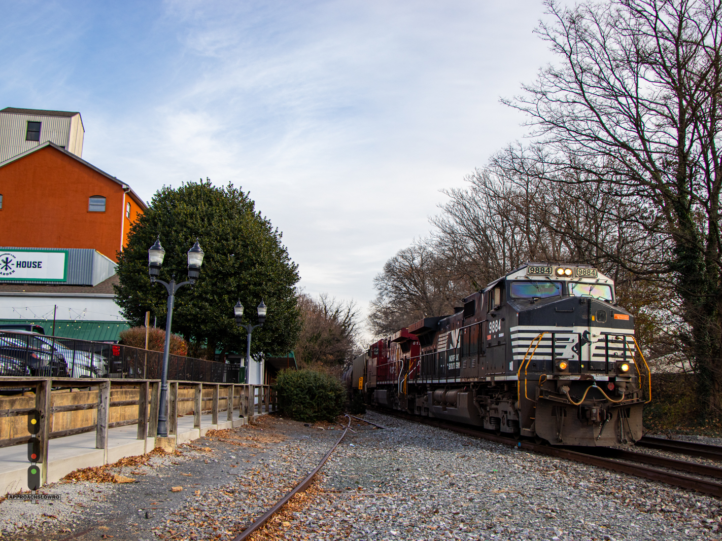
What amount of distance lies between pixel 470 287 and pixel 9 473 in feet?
115

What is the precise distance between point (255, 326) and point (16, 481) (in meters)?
16.5

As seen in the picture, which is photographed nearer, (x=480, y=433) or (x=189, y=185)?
(x=480, y=433)

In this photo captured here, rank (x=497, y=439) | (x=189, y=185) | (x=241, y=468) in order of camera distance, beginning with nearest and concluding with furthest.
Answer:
(x=241, y=468) → (x=497, y=439) → (x=189, y=185)

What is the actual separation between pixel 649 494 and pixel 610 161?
14.6m

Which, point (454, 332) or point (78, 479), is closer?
point (78, 479)

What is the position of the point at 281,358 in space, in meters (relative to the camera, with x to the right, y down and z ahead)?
(-5.97, 6.62, 42.26)

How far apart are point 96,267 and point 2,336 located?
28.3 m

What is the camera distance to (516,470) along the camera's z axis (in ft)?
30.8

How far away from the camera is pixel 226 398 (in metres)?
17.1

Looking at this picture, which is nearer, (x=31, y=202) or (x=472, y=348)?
(x=472, y=348)

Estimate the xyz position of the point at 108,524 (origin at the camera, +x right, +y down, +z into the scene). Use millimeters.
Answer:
(-2445, 2461, 5453)

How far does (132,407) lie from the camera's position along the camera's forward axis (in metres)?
12.9

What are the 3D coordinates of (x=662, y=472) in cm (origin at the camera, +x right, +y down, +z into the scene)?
(449, 301, 841)

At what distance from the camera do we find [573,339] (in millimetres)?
11232

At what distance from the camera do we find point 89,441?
9.36 meters

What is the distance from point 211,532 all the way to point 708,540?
491 centimetres

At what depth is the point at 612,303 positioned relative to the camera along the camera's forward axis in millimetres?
12040

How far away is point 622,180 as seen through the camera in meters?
18.5

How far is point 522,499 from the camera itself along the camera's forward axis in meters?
7.26

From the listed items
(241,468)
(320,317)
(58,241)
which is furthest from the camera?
(320,317)

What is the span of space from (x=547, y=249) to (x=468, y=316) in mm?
17310

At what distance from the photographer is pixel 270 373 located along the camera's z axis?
158 ft
